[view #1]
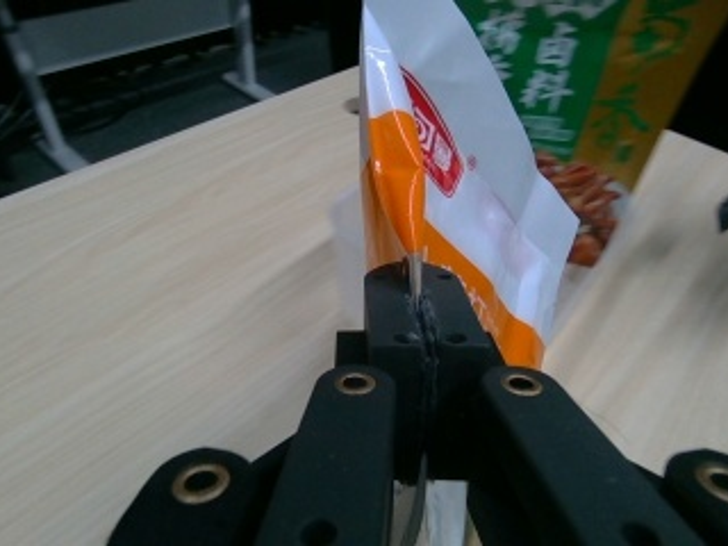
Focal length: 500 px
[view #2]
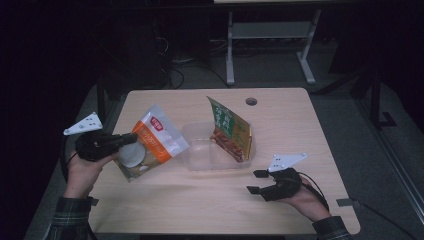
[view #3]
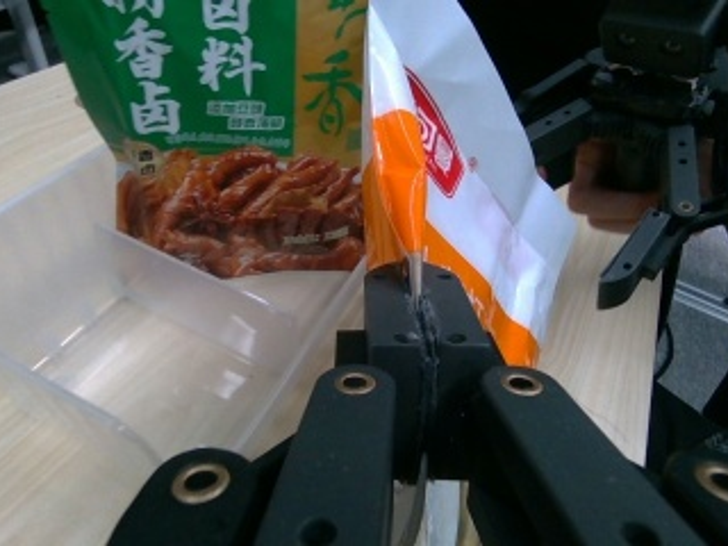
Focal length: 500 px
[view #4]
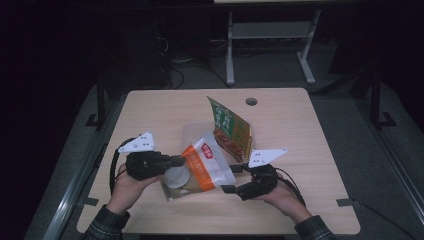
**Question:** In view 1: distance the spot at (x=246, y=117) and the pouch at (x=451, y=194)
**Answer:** Around 17.8 inches

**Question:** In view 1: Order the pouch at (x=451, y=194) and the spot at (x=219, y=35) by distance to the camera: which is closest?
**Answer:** The pouch at (x=451, y=194)

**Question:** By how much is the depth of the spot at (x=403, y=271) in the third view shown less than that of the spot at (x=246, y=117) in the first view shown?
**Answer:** 17.1 inches

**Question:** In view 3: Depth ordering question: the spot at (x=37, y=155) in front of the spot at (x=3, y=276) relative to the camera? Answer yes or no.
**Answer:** No

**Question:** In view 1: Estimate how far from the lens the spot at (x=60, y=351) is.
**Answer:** Around 12.6 inches

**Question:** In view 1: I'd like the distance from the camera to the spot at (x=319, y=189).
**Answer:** Around 18.2 inches

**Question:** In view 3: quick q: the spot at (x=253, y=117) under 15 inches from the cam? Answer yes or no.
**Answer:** Yes

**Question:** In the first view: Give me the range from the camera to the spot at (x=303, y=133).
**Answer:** Around 20.9 inches

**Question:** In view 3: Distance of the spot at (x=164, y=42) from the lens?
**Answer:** Around 8.6 inches

